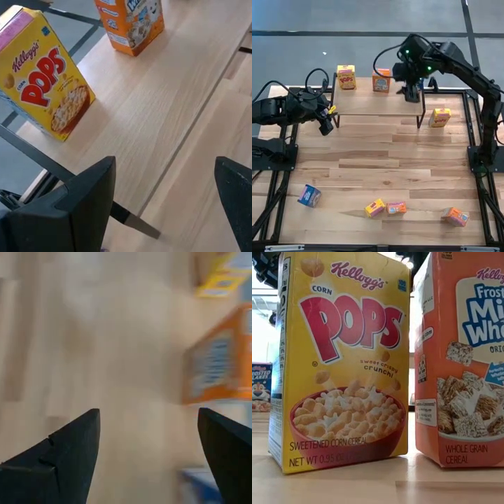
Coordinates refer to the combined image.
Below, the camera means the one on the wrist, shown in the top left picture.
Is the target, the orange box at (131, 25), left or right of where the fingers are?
left
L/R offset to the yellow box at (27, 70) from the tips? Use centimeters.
left 11.8 cm
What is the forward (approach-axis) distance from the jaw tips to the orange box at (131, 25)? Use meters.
0.209 m
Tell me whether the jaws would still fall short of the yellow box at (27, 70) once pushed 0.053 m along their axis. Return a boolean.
true
